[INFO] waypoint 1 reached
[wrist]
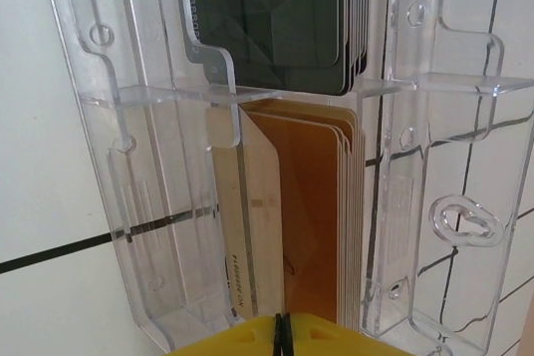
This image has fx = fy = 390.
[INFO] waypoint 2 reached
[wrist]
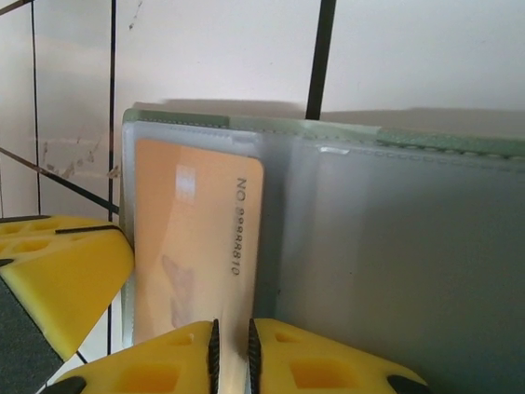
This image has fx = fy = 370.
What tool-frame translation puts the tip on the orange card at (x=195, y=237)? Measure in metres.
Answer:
To bring the fingertips to the orange card at (x=195, y=237), the gripper must move 0.011 metres left, 0.017 metres up and 0.021 metres forward.
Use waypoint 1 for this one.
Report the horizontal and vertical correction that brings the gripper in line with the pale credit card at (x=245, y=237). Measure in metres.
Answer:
To line the gripper up with the pale credit card at (x=245, y=237), it should move 0.011 metres left and 0.003 metres up.
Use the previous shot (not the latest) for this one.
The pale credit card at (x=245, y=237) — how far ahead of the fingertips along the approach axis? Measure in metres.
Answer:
The pale credit card at (x=245, y=237) lies ahead of the gripper tips, along the gripper axis, by 0.038 metres.
